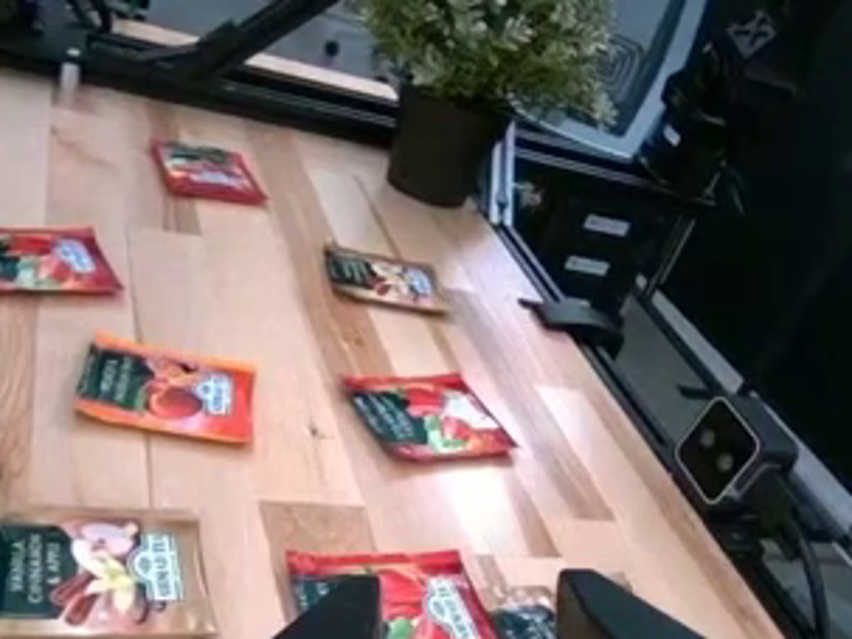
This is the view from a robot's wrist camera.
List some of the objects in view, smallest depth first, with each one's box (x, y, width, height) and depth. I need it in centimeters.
1. red tea packet: [76, 335, 180, 110], 39.6 cm
2. red tea packet: [343, 374, 174, 88], 44.9 cm
3. red tea packet: [323, 245, 124, 70], 55.4 cm
4. red tea packet: [152, 141, 115, 64], 58.7 cm

